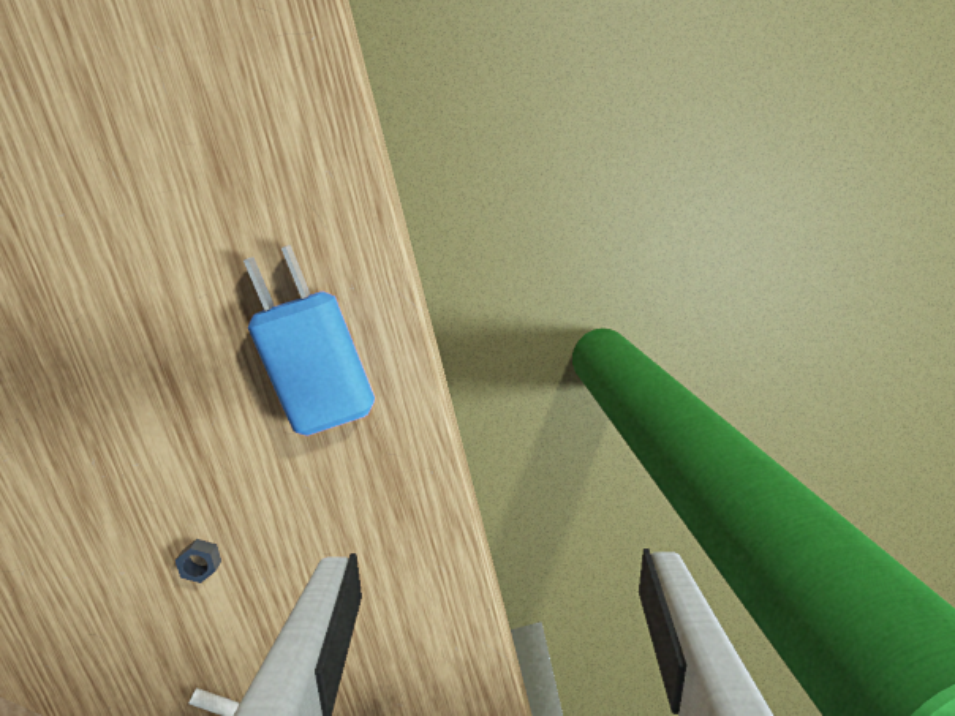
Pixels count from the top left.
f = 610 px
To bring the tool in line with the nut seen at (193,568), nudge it left.
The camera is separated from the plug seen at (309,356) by twenty centimetres.
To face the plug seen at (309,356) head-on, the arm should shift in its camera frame up.
